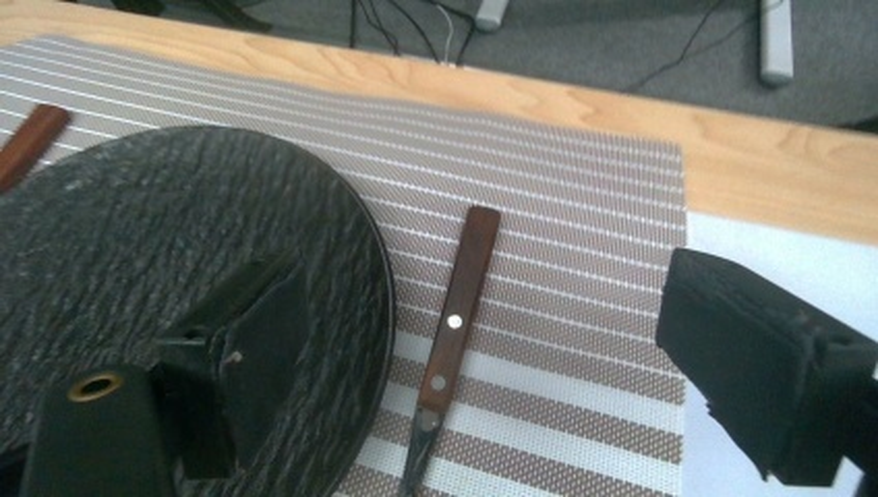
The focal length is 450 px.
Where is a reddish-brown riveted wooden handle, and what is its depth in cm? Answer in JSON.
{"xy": [483, 218], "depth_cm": 21.9}
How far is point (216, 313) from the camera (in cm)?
6.6
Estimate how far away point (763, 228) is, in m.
0.225
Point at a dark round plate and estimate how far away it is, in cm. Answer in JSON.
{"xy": [135, 222], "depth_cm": 21.6}
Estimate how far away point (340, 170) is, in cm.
24.6
